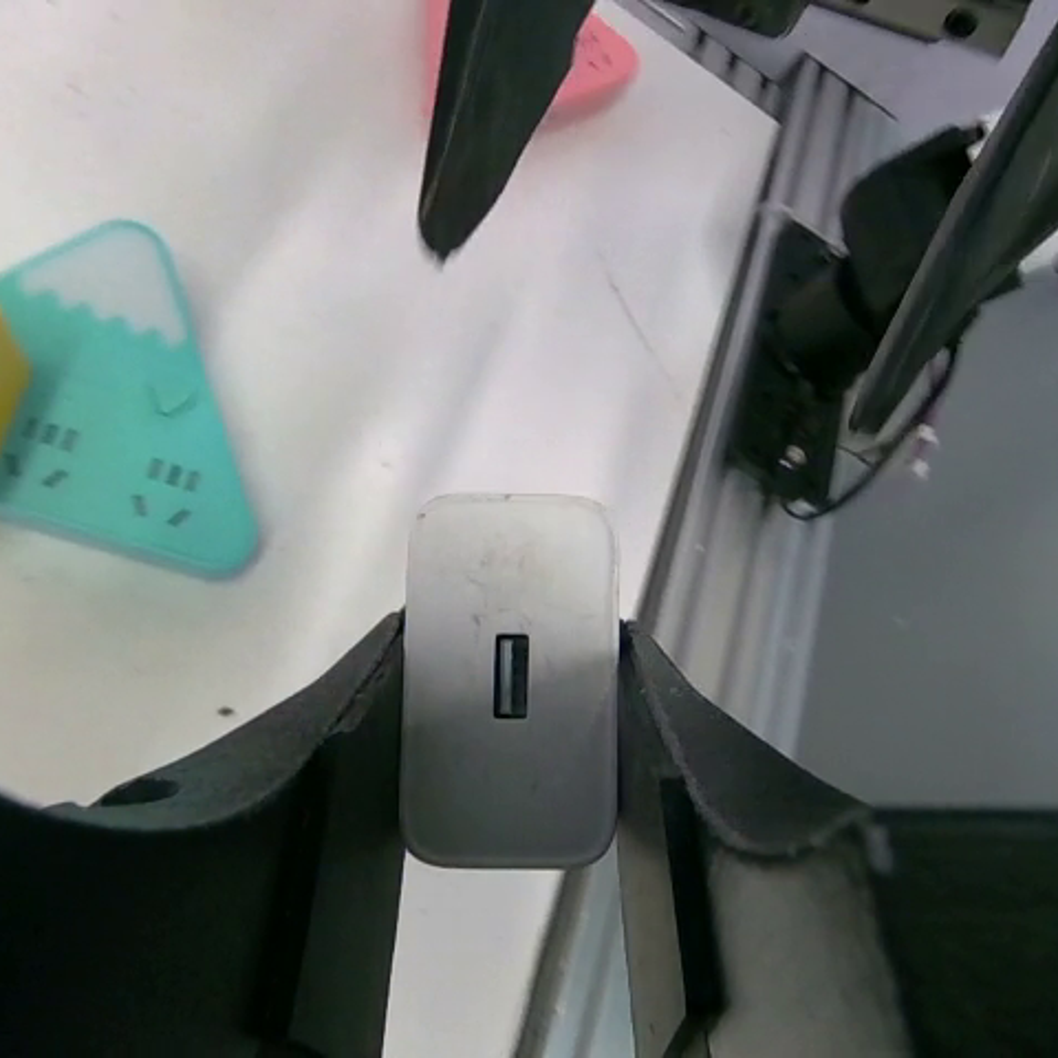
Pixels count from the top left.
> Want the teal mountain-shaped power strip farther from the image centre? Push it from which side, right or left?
right
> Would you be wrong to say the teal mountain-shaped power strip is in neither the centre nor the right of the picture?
no
